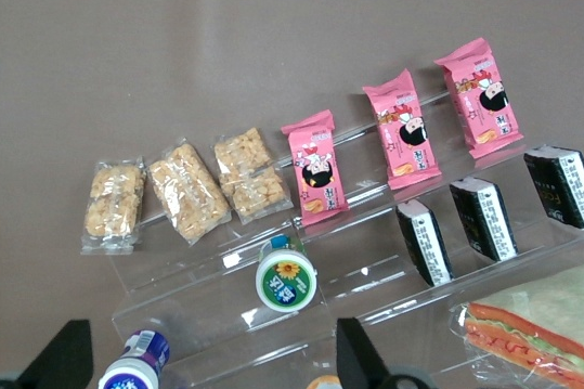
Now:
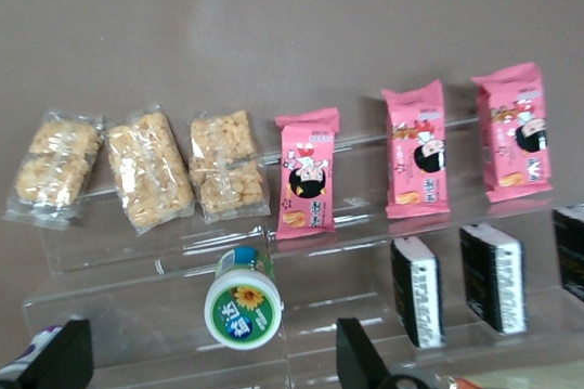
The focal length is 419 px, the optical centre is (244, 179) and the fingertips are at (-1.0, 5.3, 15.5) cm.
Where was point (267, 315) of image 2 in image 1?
[305, 281]
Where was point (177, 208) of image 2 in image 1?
[217, 217]
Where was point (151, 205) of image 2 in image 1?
[196, 219]
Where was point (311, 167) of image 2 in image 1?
[318, 161]
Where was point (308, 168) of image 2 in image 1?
[315, 163]
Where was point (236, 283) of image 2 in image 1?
[276, 260]
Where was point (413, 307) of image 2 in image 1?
[421, 254]
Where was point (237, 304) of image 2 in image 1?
[280, 276]
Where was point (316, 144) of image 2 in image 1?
[318, 142]
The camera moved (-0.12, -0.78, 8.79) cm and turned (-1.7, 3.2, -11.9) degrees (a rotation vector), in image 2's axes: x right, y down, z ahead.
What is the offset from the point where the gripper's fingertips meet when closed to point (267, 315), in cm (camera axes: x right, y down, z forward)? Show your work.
In image 1: (305, 281)
Lens distortion: small
Without the rotation = (305, 281) rotated by (1.7, -3.2, 11.9) degrees = (260, 275)
Shift in y = 275 - 315 = -40 px
Pixels from centre = 275 - 179 = 96 px
Depth = (focal length * move down - pixels from centre * move ahead) / shift = (419 * (-0.78) - 96 * 8.79) / (-40) = (-326.82 - 843.84) / (-40) = -1170.66 / (-40) = 29.3 cm
Right of the camera = (x - centre x) * depth / focal length = (267 - 244) * 29.3 / 419 = 1.6 cm
Down from the camera = (y - centre y) * depth / focal length = (315 - 179) * 29.3 / 419 = 9.5 cm
From the fingertips = (right, down, depth) - fingertips = (1.6, 9.5, 29.3) - (-1.0, 5.3, 15.5) = (2.6, 4.2, 13.8) cm
If I closed now, would that point be between the fingertips? no
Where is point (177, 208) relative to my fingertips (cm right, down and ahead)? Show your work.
In image 1: (217, 217)
Lens distortion: small
Without the rotation = (217, 217) rotated by (1.7, -3.2, 11.9) degrees = (188, 196)
Shift in y = 196 - 208 = -12 px
Pixels from centre = 196 - 179 = 17 px
Depth = (focal length * move down - pixels from centre * move ahead) / shift = (419 * (-0.78) - 17 * 8.79) / (-12) = (-326.82 - 149.43) / (-12) = -476.25 / (-12) = 39.7 cm
Right of the camera = (x - centre x) * depth / focal length = (177 - 244) * 39.7 / 419 = -6.3 cm
Down from the camera = (y - centre y) * depth / focal length = (208 - 179) * 39.7 / 419 = 2.7 cm
From the fingertips = (right, down, depth) - fingertips = (-6.3, 2.7, 39.7) - (-1.0, 5.3, 15.5) = (-5.3, -2.6, 24.2) cm
If I closed now, would that point be between the fingertips? no
